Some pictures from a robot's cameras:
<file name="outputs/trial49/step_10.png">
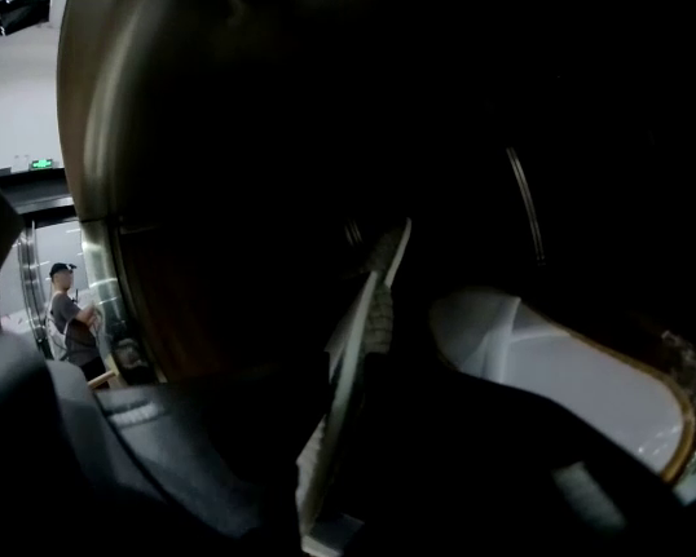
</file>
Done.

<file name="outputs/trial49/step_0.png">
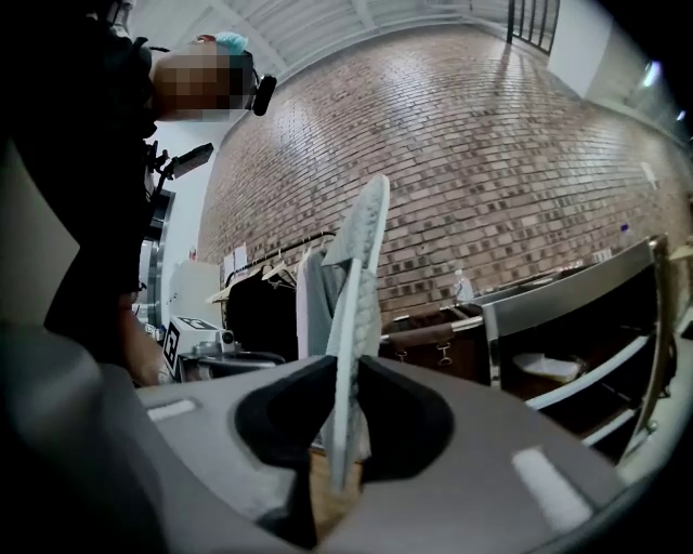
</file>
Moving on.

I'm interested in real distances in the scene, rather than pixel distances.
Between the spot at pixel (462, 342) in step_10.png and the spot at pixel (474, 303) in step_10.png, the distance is 0.04 meters.
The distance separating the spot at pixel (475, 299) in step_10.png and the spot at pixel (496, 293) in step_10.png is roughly 0.02 meters.
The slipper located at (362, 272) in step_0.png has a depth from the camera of 0.12 meters.
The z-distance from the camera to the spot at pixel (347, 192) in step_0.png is 1.00 meters.
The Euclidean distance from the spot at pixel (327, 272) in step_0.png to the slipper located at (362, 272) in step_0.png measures 0.54 meters.
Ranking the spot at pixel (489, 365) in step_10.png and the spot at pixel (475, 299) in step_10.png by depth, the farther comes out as the spot at pixel (475, 299) in step_10.png.
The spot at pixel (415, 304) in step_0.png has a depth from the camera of 0.79 meters.
